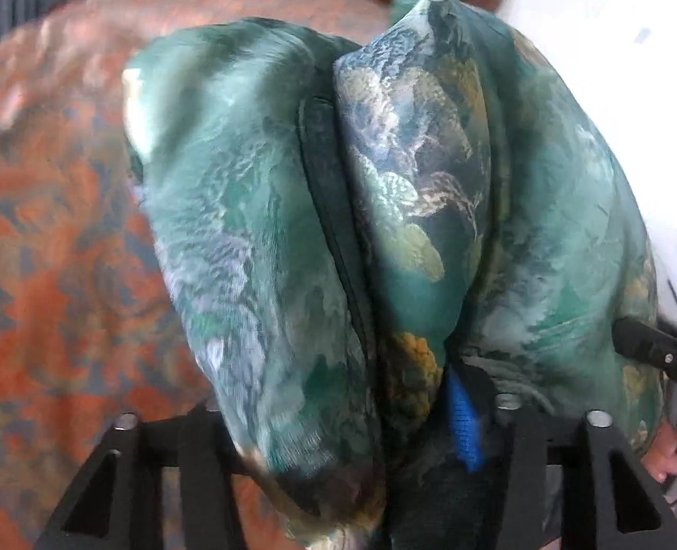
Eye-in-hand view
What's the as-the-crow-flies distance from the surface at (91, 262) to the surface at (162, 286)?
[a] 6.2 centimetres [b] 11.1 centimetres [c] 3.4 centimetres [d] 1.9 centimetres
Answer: [a]
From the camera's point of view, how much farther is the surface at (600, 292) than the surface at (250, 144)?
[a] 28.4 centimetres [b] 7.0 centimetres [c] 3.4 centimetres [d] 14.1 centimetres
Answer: [c]
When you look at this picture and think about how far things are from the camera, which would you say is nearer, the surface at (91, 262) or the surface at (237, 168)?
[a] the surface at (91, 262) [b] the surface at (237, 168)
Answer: [b]
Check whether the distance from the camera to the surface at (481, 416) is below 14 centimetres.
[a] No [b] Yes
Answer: [b]
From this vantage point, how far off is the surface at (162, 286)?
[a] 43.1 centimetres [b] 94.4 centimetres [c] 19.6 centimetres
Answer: [c]
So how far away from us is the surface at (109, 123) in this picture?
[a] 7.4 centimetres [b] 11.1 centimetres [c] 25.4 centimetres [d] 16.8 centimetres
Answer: [c]
